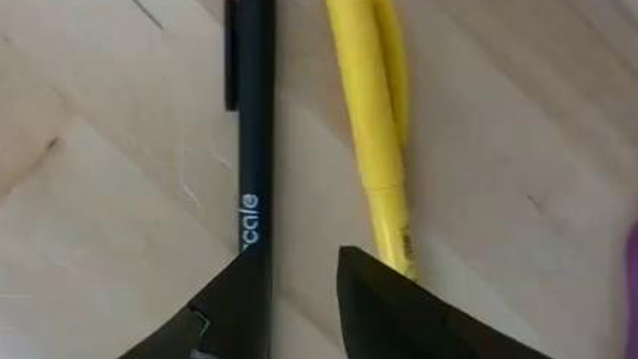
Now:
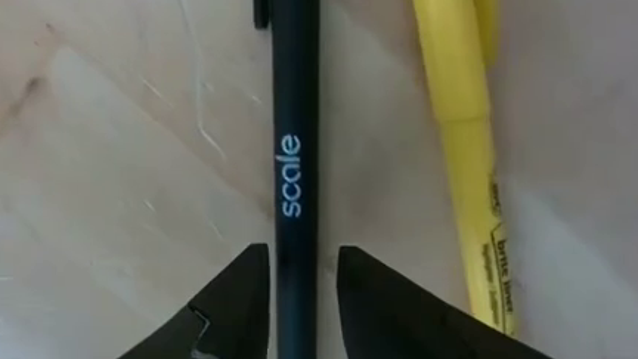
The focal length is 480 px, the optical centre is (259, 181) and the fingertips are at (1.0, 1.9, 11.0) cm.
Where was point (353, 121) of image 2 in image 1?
[299, 185]
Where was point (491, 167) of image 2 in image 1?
[404, 223]
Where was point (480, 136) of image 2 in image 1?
[397, 199]
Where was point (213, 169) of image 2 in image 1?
[191, 215]
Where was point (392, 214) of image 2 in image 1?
[326, 261]
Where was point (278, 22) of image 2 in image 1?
[243, 106]
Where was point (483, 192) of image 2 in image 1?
[399, 242]
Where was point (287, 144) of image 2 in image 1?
[247, 200]
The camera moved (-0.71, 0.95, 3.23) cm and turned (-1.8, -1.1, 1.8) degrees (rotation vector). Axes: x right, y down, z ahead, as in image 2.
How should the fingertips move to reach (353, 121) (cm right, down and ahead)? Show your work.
In image 1: (299, 185)
Lens distortion: small
With the camera's turn undone = (299, 185) rotated by (1.8, 1.1, -1.8) degrees = (308, 169)
Shift in y = 169 - 121 = 48 px
Pixels from centre = 169 - 181 = -12 px
Depth = (focal length · move down - pixels from centre · move ahead) / shift = (480 · 0.95 - (-12) · 3.23) / 48 = (456 - (-38.76)) / 48 = 494.76 / 48 = 10.3 cm
Right of the camera = (x - centre x) · depth / focal length = (353 - 259) · 10.3 / 480 = 2.0 cm
Down from the camera = (y - centre y) · depth / focal length = (121 - 181) · 10.3 / 480 = -1.3 cm
Offset = (right, down, depth) - fingertips = (2.0, -1.3, 10.3) - (1.0, 1.9, 11.0) = (1.0, -3.2, -0.7) cm
Would closing now pinch that exact spot? no
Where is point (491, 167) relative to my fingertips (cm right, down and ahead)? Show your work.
In image 1: (404, 223)
Lens distortion: small
With the camera's turn undone = (404, 223) rotated by (1.8, 1.1, -1.8) degrees = (415, 203)
Shift in x = 415 - 491 = -76 px
Pixels from centre = 415 - 259 = 156 px
Depth = (focal length · move right - pixels from centre · move ahead) / shift = (480 · (-0.71) - 156 · 3.23) / (-76) = (-340.8 - 503.88) / (-76) = -844.68 / (-76) = 11.1 cm
Right of the camera = (x - centre x) · depth / focal length = (491 - 259) · 11.1 / 480 = 5.4 cm
Down from the camera = (y - centre y) · depth / focal length = (167 - 181) · 11.1 / 480 = -0.3 cm
Offset = (right, down, depth) - fingertips = (5.4, -0.3, 11.1) - (1.0, 1.9, 11.0) = (4.4, -2.2, 0.1) cm
Would closing now pinch that exact spot? no
